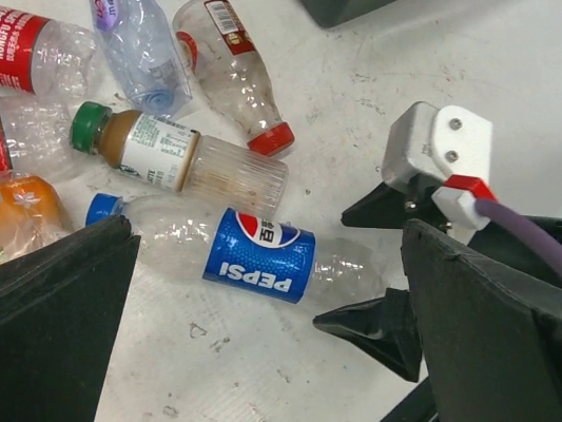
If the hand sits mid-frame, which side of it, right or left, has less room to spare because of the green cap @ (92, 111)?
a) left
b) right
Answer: a
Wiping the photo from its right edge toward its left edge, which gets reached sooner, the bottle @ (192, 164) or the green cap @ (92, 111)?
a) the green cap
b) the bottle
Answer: b
